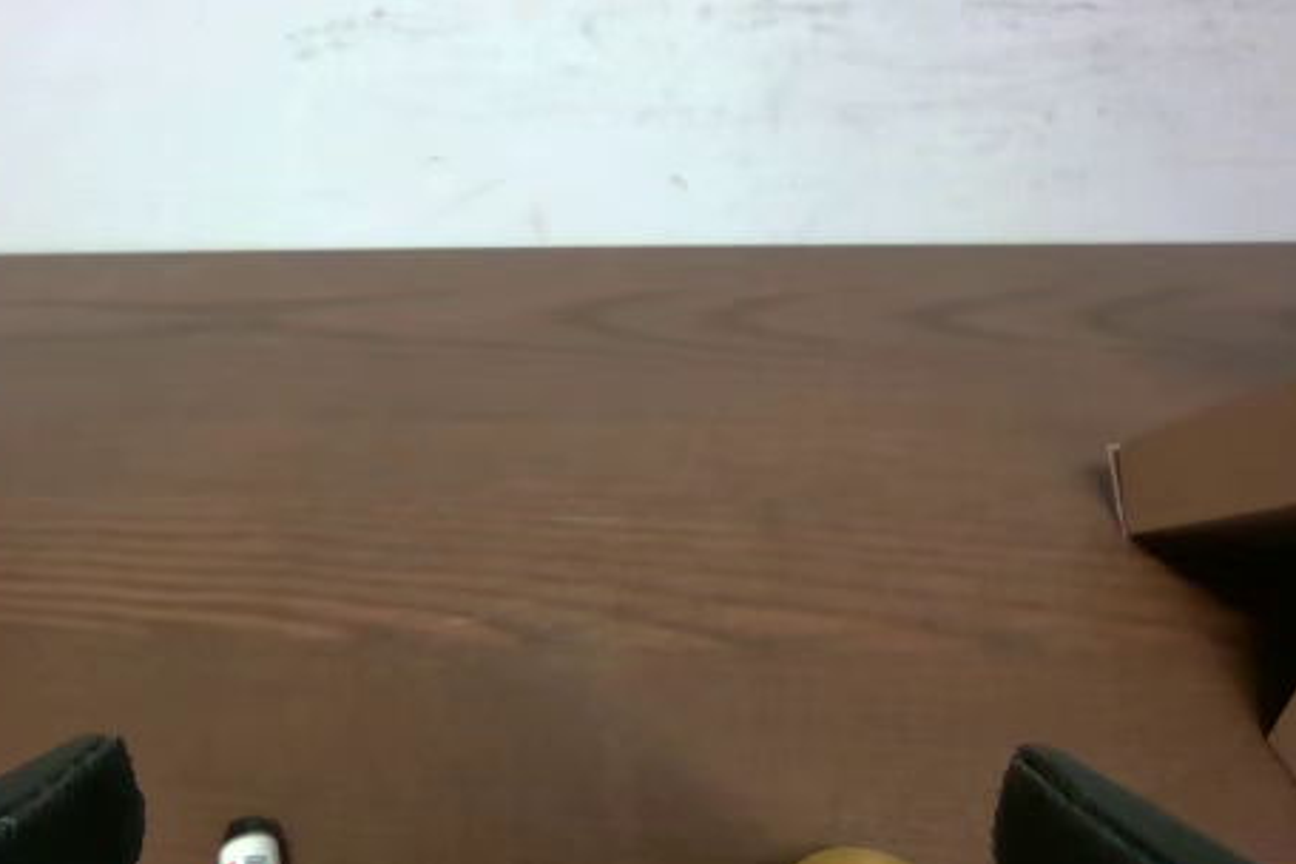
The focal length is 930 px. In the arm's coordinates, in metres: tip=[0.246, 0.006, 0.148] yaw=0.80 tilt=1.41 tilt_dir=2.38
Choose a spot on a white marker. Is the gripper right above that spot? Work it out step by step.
White marker: at (251, 862)
Where the gripper would land: below the image
Error right in the image ~ -0.088 m
Error up in the image ~ 0.083 m
Image right, in the arm's axes = (cos(yaw), sin(yaw)) = (cos(0.80), sin(0.80)) = (0.697, 0.717)
Image up, in the arm's axes = (-sin(yaw), cos(yaw)) = (-0.717, 0.697)
Move = error right * image right + error up * image up = -0.088 * (0.697, 0.717) + 0.083 * (-0.717, 0.697) = (-0.121, -0.005) m
New position = tip + move = (0.246, 0.006) + (-0.121, -0.005) = (0.125, 0.001) m
Distance to move = sqrt((-0.121)**2 + (-0.005)**2) = 0.121 m
Lined up (within 0.02 m)? 0.121 >= 0.02, so no
